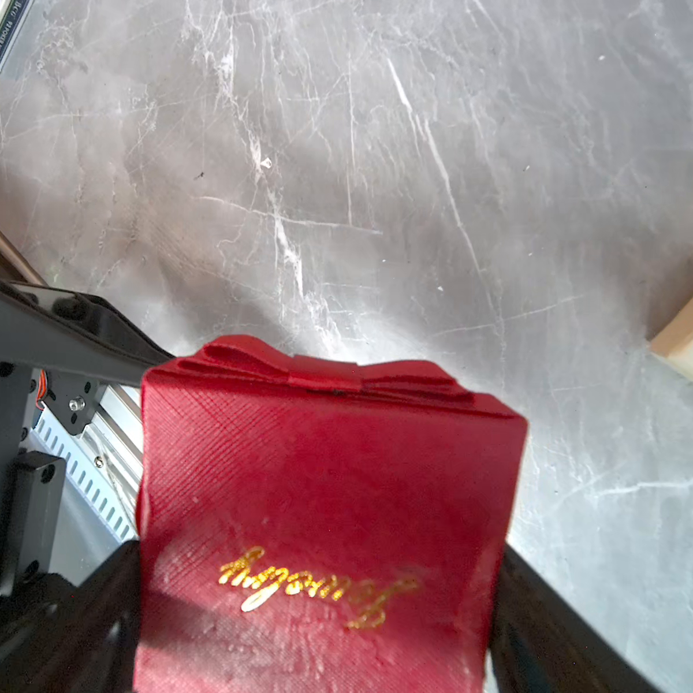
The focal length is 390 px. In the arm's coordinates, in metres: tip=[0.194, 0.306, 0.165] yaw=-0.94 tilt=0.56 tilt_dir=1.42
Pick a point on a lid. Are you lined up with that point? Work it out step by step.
Lid: pixel (328, 468)
Where the gripper would land: (315, 559)
Error right in the picture ≈ 0.007 m
Error up in the picture ≈ 0.026 m
Picture right, in the arm's axes = (cos(yaw), sin(yaw)) = (cos(-0.94), sin(-0.94)) = (0.590, -0.808)
Picture up, in the arm's axes = (-sin(yaw), cos(yaw)) = (0.808, 0.590)
Move = error right * picture right + error up * picture up = 0.007 * (0.590, -0.808) + 0.026 * (0.808, 0.590) = (0.025, 0.010) m
Target = tip + move = (0.194, 0.306) + (0.025, 0.010) = (0.219, 0.316) m
Distance to move = sqrt(0.025^2 + 0.010^2) = 0.027 m
Lined up (within 0.02 m)? 0.027 >= 0.02, so no
